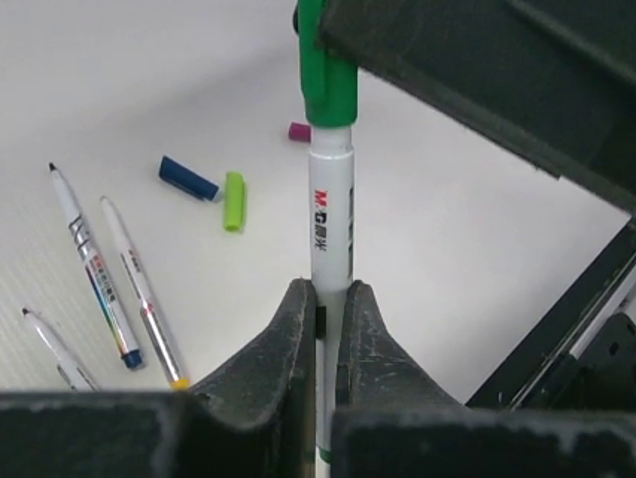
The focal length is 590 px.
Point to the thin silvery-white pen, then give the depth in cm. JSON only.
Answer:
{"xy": [334, 218], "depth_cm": 12.8}

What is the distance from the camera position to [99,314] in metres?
0.339

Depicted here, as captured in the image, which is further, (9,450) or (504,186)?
(504,186)

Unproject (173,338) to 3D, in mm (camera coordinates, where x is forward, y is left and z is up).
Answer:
(350, 84, -58)

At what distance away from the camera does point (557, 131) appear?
0.122 m

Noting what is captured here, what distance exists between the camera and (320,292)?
0.137m

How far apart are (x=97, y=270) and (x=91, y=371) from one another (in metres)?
0.057

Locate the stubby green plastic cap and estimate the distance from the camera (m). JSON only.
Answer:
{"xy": [328, 88], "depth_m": 0.114}

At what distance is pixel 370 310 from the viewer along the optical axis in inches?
4.79

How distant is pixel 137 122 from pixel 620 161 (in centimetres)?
34.1

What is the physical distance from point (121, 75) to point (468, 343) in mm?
317

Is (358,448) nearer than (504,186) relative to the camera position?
Yes

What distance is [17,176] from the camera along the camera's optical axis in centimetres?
35.4

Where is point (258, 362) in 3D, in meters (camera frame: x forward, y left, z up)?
(0.095, 0.009, -0.020)

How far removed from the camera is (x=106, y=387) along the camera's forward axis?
1.065ft

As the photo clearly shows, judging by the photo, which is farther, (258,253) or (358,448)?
(258,253)

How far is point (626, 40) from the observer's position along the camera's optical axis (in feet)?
0.386

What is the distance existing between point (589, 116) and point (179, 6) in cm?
41.0

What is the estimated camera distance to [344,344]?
103 millimetres
